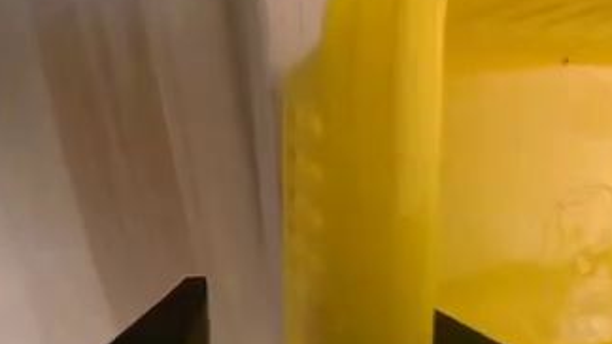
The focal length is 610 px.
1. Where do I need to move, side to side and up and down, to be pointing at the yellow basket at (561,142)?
Right 0.061m, up 0.019m
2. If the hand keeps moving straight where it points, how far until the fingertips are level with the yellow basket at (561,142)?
0.033m
